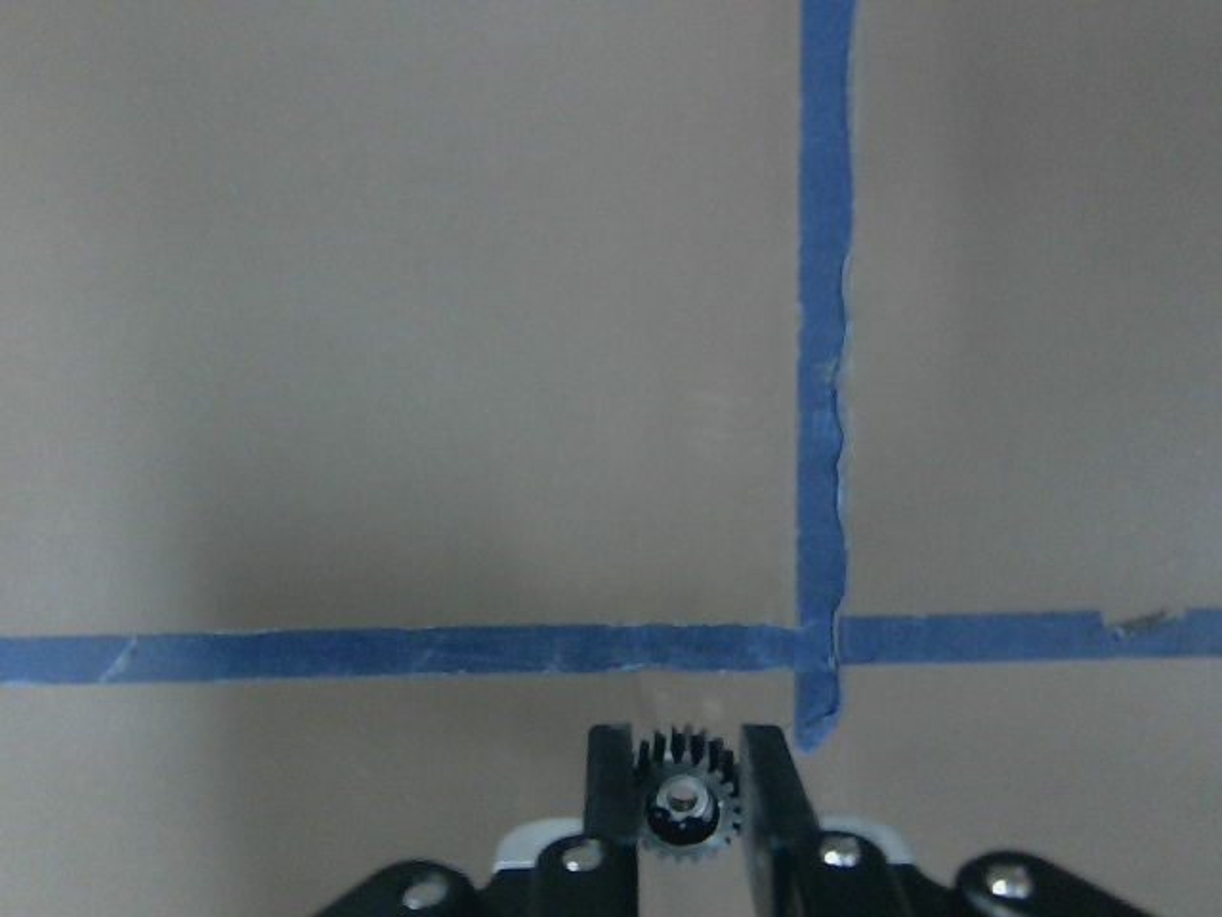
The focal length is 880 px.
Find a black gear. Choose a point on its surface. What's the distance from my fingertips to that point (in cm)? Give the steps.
Where the fingertips would meet: at (684, 778), depth: about 16.0 cm
Black gear: at (684, 768), depth: about 15.9 cm
Ahead = object depth - fingertip depth = 15.9 - 16.0 = -0.1 cm
Right of the fingertips: about 0.0 cm
Down from the fingertips: about -0.2 cm
Straight-line distance = sqrt(ahead^2 + right^2 + down^2) = sqrt((-0.1)^2 + 0.0^2 + (-0.2)^2) = 0.2 cm
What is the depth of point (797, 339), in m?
0.172
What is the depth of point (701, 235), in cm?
16.9
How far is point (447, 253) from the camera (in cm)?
17.0
